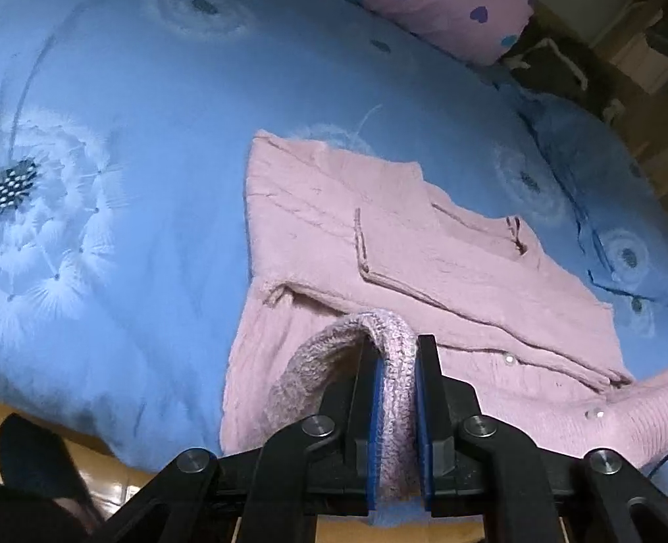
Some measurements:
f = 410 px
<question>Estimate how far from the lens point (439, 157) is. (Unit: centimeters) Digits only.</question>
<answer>53.0</answer>
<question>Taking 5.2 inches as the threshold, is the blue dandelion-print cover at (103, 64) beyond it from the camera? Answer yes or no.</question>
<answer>yes</answer>
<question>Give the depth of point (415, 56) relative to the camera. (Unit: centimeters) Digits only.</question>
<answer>75.5</answer>
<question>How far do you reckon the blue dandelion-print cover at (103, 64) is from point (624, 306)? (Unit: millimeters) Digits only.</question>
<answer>812</answer>
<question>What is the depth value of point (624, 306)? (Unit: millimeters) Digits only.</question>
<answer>568</answer>
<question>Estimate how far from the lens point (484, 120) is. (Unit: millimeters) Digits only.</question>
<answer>719</answer>
